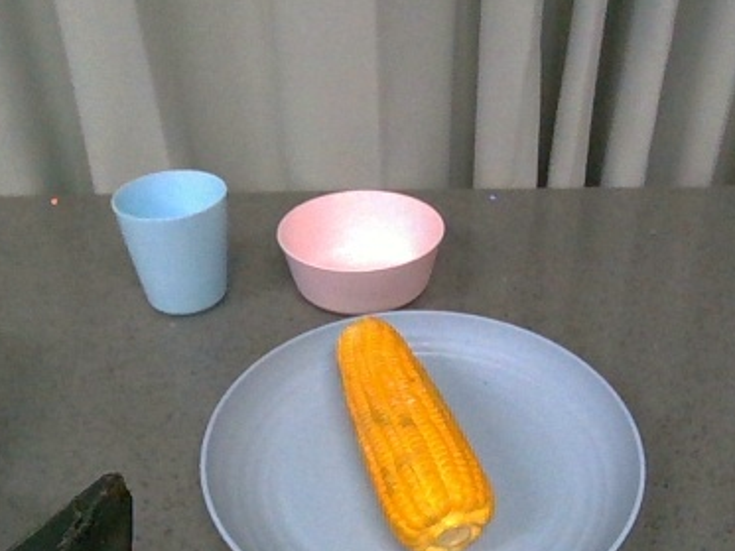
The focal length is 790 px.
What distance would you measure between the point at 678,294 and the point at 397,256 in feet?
0.69

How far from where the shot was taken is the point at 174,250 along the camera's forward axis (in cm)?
51.9

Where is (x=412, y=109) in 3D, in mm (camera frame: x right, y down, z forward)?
(40, -145, 695)

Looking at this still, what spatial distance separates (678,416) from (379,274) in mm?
207

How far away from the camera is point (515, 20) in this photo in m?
0.64

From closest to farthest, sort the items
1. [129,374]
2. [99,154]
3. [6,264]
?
1. [129,374]
2. [6,264]
3. [99,154]

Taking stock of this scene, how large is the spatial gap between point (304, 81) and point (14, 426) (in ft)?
1.20

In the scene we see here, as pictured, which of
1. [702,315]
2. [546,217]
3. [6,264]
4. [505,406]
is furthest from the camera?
[546,217]

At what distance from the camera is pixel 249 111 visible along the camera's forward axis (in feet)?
2.37

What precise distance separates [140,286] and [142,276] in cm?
5.0

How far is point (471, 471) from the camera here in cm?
35.6

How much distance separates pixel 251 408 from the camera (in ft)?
1.42

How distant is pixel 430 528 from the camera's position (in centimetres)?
34.2

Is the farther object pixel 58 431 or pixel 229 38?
pixel 229 38

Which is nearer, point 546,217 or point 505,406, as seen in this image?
point 505,406

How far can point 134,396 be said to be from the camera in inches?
18.85

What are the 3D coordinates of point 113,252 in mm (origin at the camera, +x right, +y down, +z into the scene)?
(-202, -18, 632)

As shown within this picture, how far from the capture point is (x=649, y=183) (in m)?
0.74

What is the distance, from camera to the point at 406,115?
2.280ft

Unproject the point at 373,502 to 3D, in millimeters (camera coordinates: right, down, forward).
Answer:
(3, 115, 390)

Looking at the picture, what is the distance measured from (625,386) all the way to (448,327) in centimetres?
11.4

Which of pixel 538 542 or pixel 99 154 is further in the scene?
pixel 99 154

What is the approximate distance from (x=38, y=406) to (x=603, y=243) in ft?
1.43
